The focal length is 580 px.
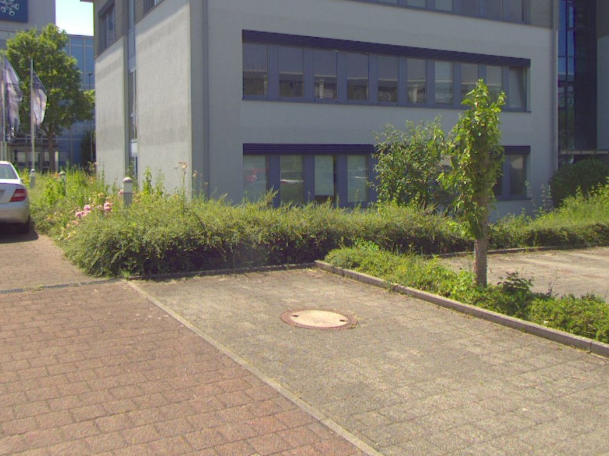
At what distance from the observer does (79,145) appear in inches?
1842

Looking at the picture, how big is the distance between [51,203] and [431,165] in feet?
25.5

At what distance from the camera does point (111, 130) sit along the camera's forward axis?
24.0 metres

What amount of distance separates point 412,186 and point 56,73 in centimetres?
3095

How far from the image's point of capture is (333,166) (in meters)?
18.6

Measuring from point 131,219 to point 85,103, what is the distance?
3561 cm

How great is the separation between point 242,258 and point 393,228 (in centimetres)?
276

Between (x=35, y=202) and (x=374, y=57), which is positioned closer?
(x=35, y=202)

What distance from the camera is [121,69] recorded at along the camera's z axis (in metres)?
22.1

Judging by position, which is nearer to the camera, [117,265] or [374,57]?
[117,265]

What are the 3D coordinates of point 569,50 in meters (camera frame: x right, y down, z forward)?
(10.85, -7.09, 24.76)

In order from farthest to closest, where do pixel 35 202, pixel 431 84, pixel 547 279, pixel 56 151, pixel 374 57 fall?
pixel 56 151 → pixel 431 84 → pixel 374 57 → pixel 35 202 → pixel 547 279

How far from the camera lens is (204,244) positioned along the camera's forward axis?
7736 millimetres

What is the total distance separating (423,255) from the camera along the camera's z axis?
9.27 metres

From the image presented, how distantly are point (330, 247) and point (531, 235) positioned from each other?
4.77m

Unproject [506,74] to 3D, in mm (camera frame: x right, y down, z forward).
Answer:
(7422, -5529, 22094)

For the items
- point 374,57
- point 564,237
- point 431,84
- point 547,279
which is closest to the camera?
point 547,279

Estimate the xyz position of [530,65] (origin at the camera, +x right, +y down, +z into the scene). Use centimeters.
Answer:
(855, -599, 2270)

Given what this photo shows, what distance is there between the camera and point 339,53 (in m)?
18.2

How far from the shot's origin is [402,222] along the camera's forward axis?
9.94 meters

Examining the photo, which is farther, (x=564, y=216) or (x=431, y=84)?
(x=431, y=84)

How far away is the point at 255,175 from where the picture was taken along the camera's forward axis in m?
17.1

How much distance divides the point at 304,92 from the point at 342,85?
56.1 inches
